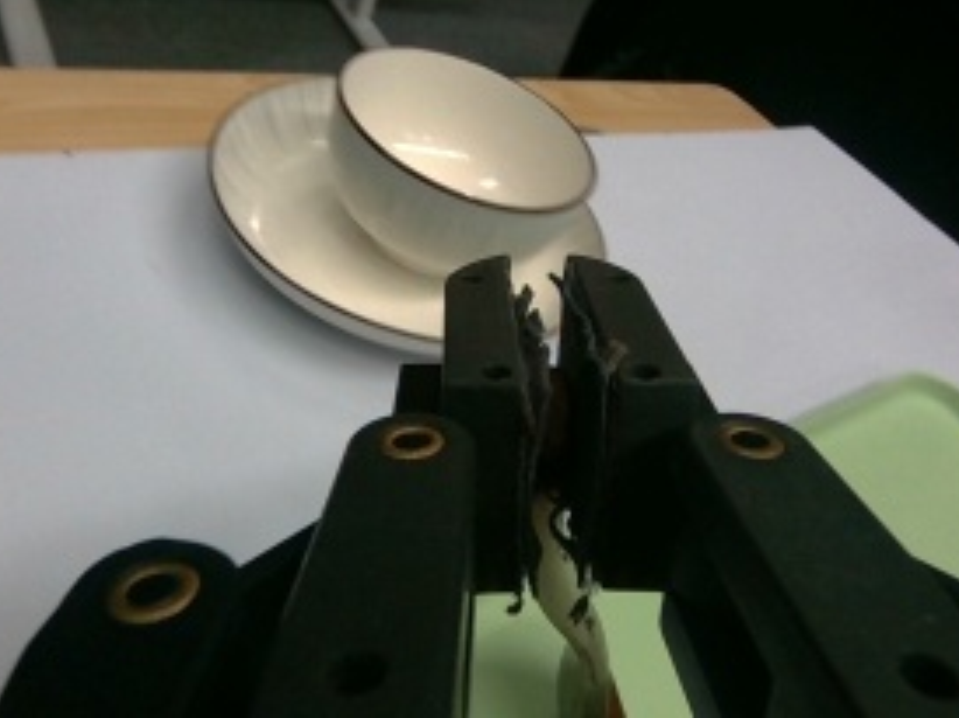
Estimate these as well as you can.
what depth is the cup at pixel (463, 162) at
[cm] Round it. 36 centimeters
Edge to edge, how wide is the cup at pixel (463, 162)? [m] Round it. 0.11 meters
